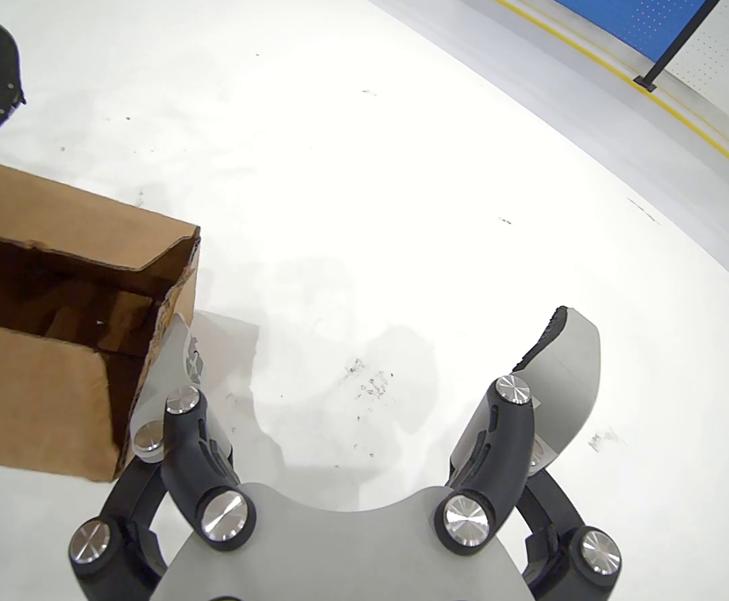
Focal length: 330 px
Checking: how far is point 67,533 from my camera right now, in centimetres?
about 13.2cm
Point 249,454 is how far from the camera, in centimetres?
about 15.8cm
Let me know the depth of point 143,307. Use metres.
about 0.174m
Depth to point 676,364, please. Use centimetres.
about 22.2cm
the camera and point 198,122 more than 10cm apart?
yep
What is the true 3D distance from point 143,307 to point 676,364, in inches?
about 13.8in
